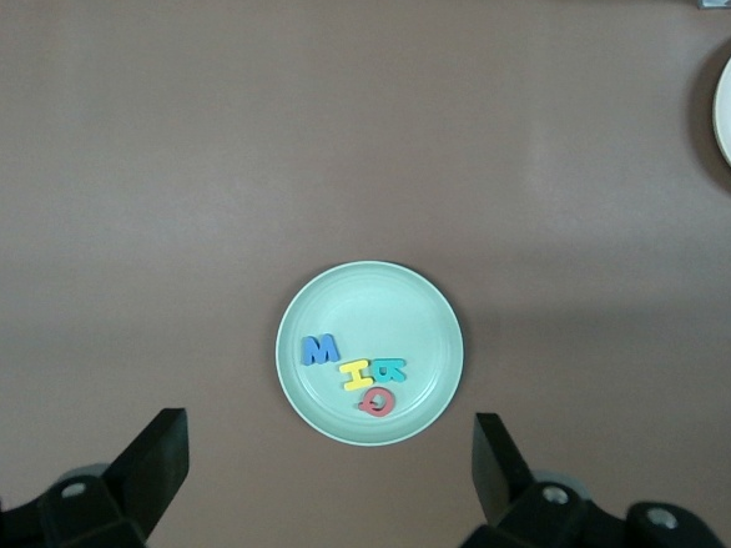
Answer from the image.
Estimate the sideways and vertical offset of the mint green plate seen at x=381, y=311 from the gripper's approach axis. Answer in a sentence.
To center the mint green plate seen at x=381, y=311 on the tool axis, the gripper moves 31 mm to the right and 33 mm down.
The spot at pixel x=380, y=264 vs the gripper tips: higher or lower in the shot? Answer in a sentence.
The spot at pixel x=380, y=264 is higher in the shot.
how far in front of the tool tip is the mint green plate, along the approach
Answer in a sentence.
In the pointing direction, the distance still to close between the jaws and the mint green plate is 366 mm.
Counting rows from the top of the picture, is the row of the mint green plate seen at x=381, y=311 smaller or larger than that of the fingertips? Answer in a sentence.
The row number is smaller for the mint green plate seen at x=381, y=311.
